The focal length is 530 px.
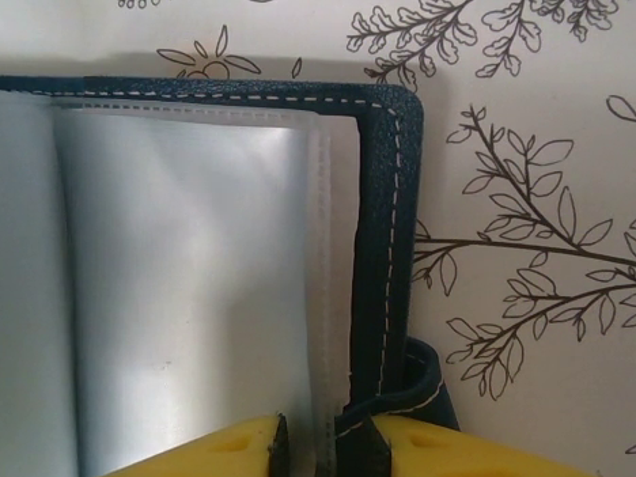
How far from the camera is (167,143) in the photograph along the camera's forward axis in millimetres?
85

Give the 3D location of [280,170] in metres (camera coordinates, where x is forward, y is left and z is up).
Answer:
(0.079, 0.006, 0.010)

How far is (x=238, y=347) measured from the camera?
0.089 m

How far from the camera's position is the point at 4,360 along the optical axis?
9.8 centimetres

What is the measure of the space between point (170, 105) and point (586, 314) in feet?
0.246

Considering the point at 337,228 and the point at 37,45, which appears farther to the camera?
the point at 37,45

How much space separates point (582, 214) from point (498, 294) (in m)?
0.018

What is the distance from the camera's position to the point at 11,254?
9.4 centimetres

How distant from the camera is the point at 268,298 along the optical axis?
0.278 feet

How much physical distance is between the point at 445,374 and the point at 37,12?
3.97 inches

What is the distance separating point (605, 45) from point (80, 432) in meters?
0.114

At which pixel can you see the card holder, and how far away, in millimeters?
(381, 250), 83 millimeters

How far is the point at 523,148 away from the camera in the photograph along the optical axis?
0.082 meters

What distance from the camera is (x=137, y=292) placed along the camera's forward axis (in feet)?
0.302

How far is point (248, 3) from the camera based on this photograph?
0.090 m

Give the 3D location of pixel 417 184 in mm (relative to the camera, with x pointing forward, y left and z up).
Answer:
(81, -15, 8)
